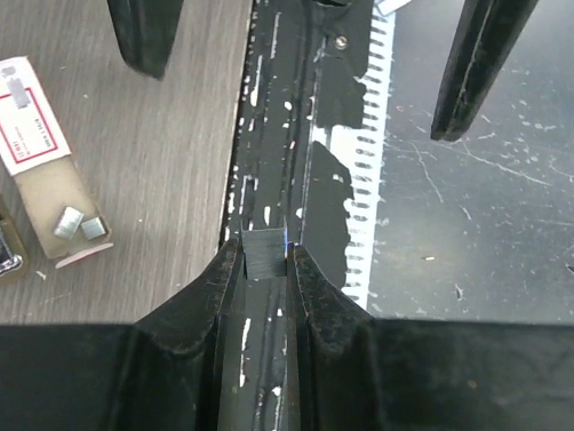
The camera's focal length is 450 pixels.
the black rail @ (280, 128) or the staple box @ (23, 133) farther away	the black rail
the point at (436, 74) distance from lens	41 cm
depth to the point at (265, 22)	35 cm
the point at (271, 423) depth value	34 cm
